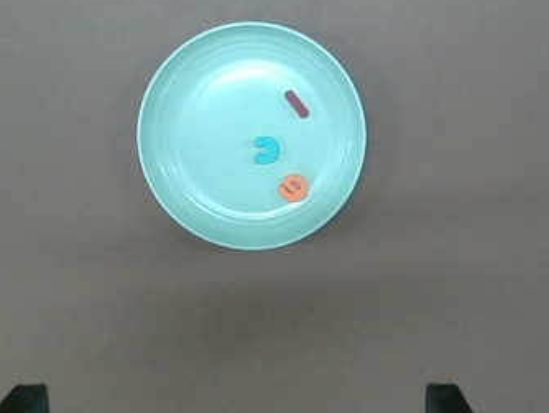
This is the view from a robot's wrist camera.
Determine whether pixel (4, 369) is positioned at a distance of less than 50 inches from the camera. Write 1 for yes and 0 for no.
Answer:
1
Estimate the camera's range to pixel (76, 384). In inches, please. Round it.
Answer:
approximately 24 inches
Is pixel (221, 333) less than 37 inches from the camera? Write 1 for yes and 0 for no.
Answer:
1
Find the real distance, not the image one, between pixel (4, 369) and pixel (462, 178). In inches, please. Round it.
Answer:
approximately 18 inches
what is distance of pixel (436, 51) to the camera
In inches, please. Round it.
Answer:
approximately 22 inches
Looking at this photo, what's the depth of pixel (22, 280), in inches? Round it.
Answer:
approximately 24 inches
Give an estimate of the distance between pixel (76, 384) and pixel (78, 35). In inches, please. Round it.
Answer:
approximately 13 inches
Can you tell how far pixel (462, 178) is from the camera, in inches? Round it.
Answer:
approximately 23 inches
